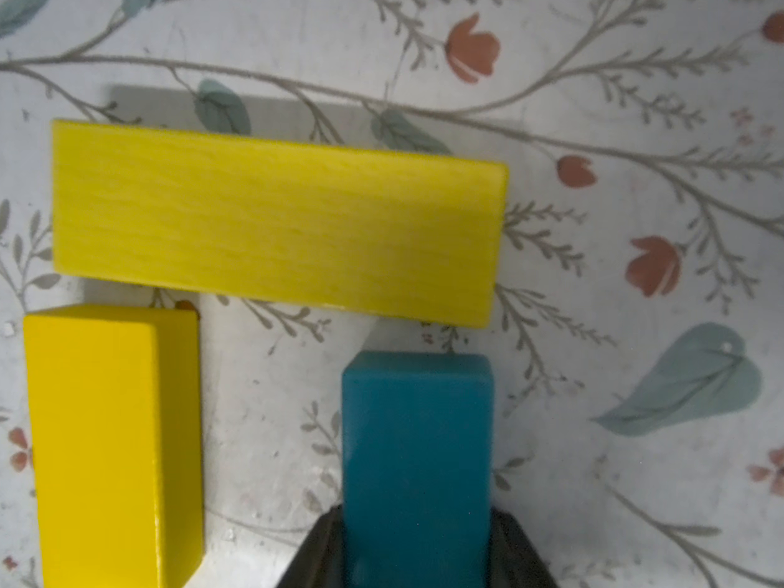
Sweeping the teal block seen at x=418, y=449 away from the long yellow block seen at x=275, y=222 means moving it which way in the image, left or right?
right
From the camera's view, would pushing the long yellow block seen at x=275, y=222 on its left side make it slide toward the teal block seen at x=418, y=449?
yes
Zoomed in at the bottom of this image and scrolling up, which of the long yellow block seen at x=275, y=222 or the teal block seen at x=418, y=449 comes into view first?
the teal block
